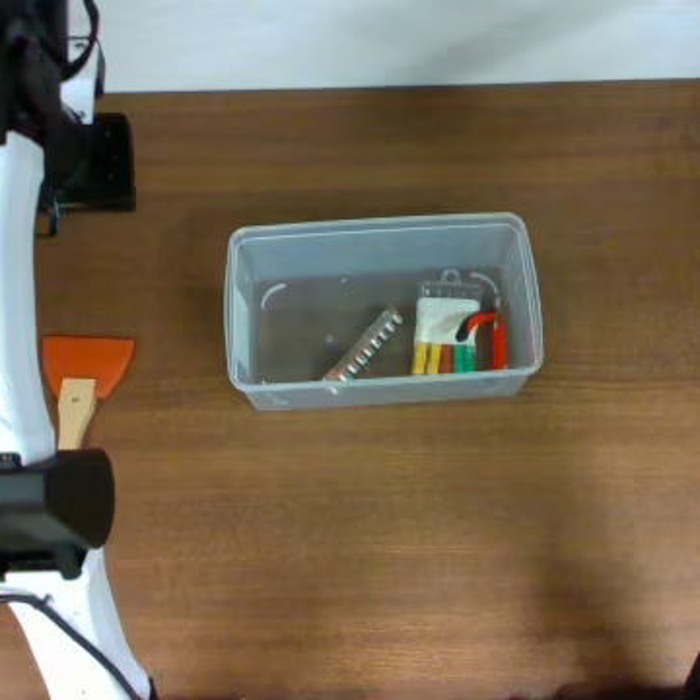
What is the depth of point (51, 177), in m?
0.596
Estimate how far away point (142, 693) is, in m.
0.681
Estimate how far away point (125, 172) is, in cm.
64.5
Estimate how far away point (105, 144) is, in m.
0.645
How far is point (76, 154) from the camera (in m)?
0.595
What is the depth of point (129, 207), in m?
0.663
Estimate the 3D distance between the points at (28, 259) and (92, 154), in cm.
15.4
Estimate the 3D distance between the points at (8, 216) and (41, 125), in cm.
6.6
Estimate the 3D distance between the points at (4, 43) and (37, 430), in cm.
20.5
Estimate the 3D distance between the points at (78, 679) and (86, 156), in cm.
36.3
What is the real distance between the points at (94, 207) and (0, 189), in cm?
18.6
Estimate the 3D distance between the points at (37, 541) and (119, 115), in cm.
30.9
